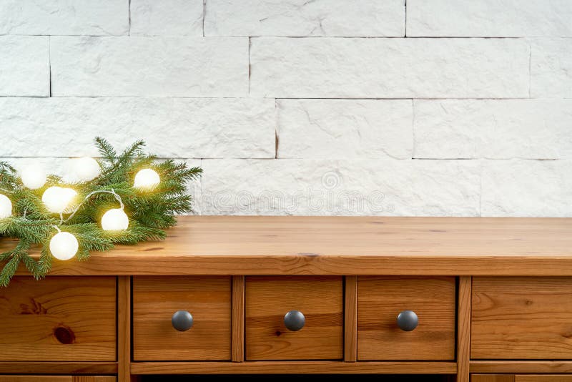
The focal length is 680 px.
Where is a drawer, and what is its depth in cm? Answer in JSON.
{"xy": [186, 300], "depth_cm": 98.3}
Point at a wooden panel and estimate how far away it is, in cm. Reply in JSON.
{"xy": [294, 366], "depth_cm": 97.9}
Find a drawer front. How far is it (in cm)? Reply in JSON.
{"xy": [299, 300], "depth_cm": 98.2}
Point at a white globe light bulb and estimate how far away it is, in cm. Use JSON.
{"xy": [58, 198], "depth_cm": 99.1}
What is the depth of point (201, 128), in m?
1.40
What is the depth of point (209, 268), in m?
0.95
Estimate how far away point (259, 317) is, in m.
0.98
